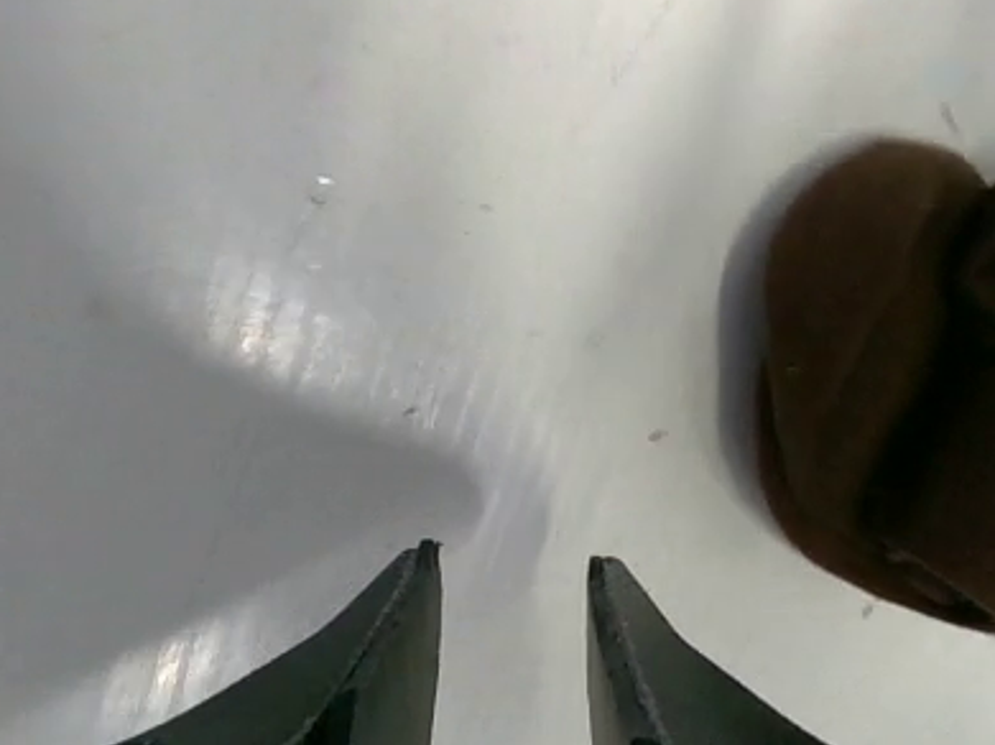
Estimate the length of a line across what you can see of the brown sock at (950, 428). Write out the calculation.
Real span ≈ 8.9 cm
Edge pixels: (920, 608), (990, 190)
Apparent span = √((990 - 920)² + (608 - 190)²) = 424 px
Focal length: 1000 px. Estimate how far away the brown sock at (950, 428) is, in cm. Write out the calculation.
Distance = focal length × real span / apparent span = 1000 × 8.9 / 424 = 21.0 cm
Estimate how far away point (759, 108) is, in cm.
18.1
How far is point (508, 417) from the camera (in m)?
0.170
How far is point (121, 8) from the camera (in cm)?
12.4
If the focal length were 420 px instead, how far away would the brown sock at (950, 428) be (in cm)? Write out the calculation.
Distance = focal length × real span / apparent span = 420 × 8.9 / 424 = 8.8 cm
